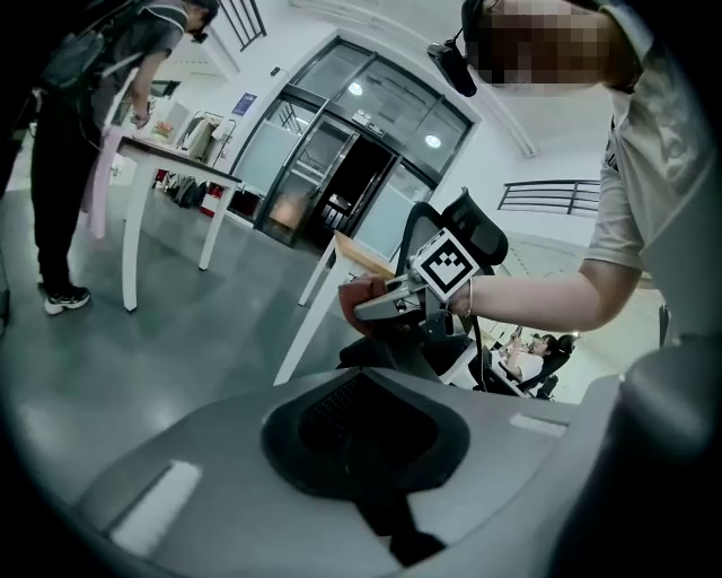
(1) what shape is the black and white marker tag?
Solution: the marker tag is square.
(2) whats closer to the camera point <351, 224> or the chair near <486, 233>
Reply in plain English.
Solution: Between point <351, 224> and the chair near <486, 233>, the one more in the foreground is the chair near <486, 233>.
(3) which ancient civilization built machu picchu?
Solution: the inca
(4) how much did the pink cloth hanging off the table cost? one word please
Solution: unknown
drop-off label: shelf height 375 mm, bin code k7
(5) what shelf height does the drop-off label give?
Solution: 375 mm
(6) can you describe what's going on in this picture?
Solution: a fisheye view of a bright indoor room where one person holds a gripper device with a marker on it, another stands at a table, and someone else sits in the background near glass doors.
